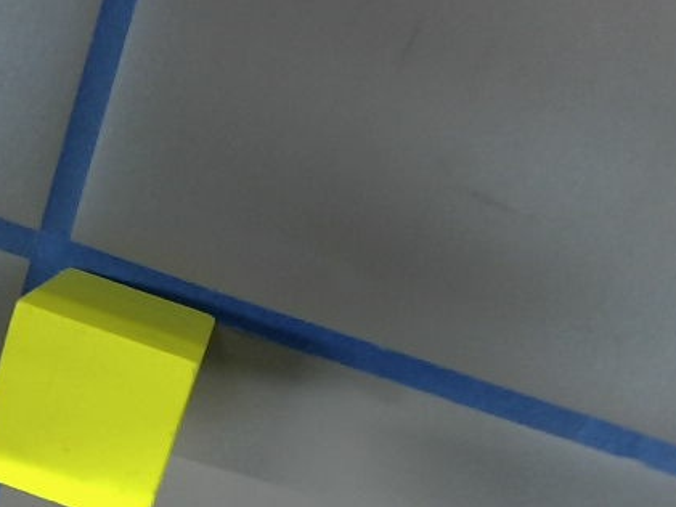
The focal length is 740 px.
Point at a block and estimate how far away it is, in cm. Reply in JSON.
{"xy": [100, 363], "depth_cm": 19.0}
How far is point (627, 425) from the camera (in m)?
0.240
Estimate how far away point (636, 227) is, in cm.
22.7
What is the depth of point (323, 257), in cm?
23.3
